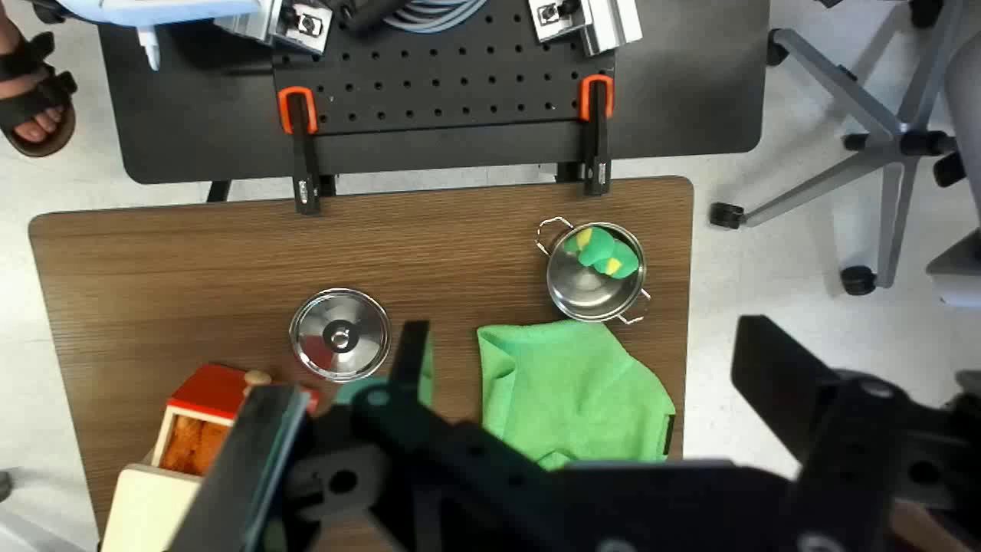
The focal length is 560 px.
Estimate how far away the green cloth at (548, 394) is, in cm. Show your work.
Real span ≈ 19.0 cm
Edge pixels: (480, 400), (664, 386)
Span in pixels = √((664 − 480)² + (400 − 386)²) = 185 px
Distance from the camera = focal length × real span / span in pixels = 560 × 19.0 / 185 = 57.5 cm
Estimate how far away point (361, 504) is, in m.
0.114
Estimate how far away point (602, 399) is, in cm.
57.4
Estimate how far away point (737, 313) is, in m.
1.302
